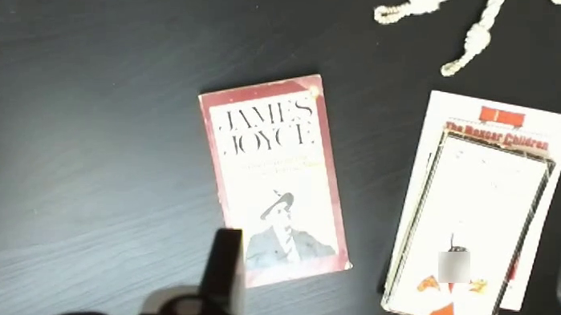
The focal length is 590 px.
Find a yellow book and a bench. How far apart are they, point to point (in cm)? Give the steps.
Yellow book: pixel (274, 179), depth ~ 53.6 cm
Bench: pixel (37, 98), depth ~ 50.3 cm
Gap across the image ~ 21.2 cm
Depth gap = 53.6 - 50.3 = 3.3 cm
Straight-line distance = sqrt(gap across the image**2 + depth gap**2) = sqrt(21.2**2 + 3.3**2) = 21.5 cm
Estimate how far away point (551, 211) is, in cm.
56.4
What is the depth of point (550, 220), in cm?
56.6
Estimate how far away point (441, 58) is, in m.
0.522
